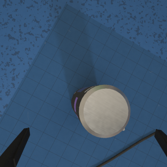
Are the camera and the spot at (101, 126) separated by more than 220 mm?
No.
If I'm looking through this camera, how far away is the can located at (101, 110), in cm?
15.5 cm.
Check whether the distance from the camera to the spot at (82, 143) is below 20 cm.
No.
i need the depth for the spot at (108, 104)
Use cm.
15.6 cm.
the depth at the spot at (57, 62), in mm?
285 mm.
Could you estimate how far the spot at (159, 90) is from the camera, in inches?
12.2 in.
